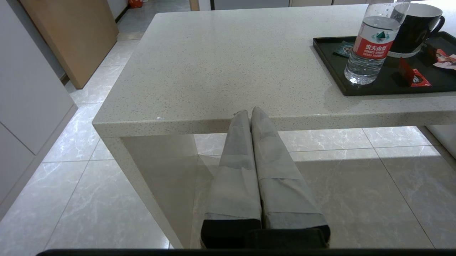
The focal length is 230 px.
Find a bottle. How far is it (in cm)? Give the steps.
Location: (385, 14)
Opposite edges: (358, 33), (391, 45)
Size in pixels = sqrt((391 - 358)^2 + (45 - 33)^2) = 35 px
True size ≈ 6.2 cm
Distance = focal length * true size / size in pixels = 230 * 6.2 / 35 = 40.7 cm
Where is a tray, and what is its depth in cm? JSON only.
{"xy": [388, 84], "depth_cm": 48.6}
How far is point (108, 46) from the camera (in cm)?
262.5
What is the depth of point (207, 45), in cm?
65.1
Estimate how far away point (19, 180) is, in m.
1.30
